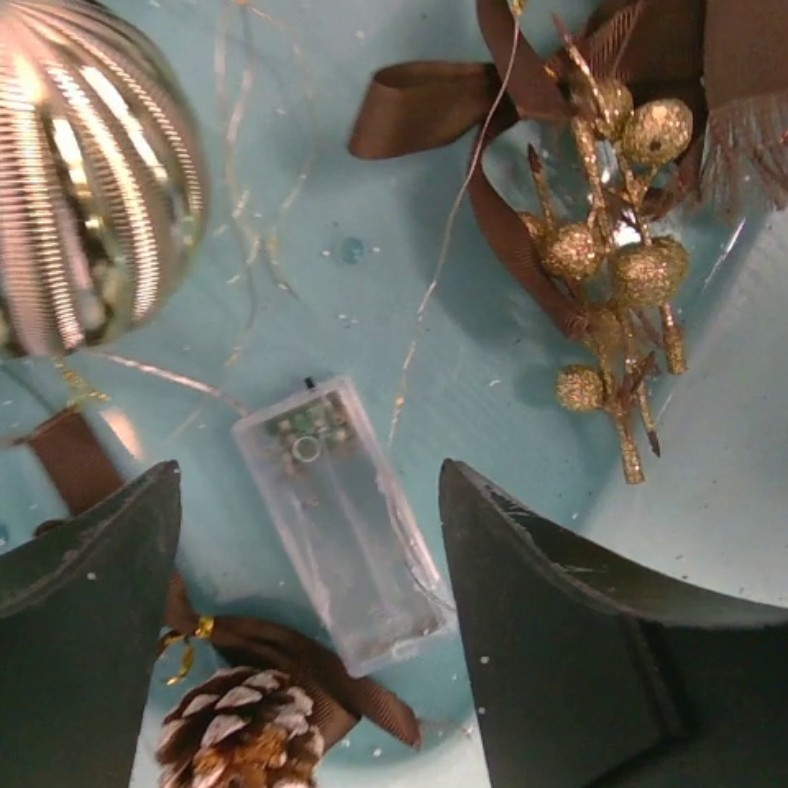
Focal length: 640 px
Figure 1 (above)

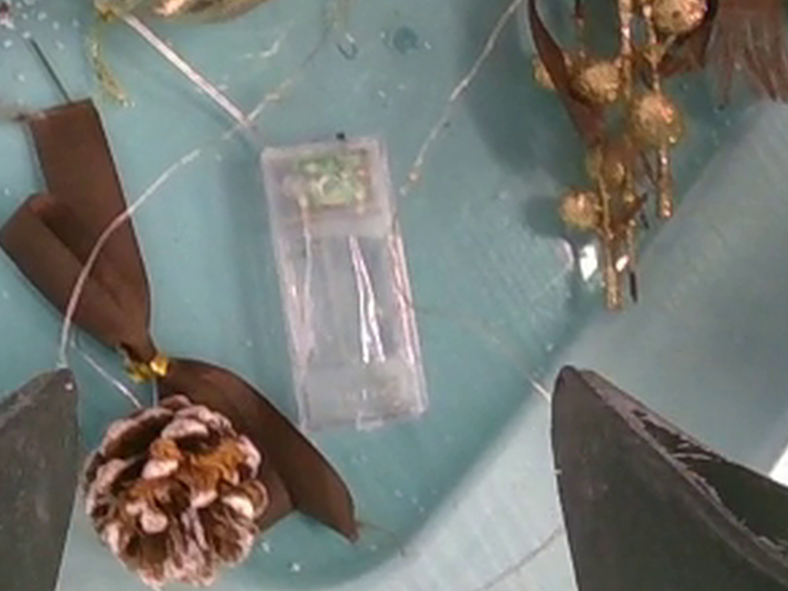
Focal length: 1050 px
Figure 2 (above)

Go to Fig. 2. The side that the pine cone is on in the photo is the left.
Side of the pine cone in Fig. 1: left.
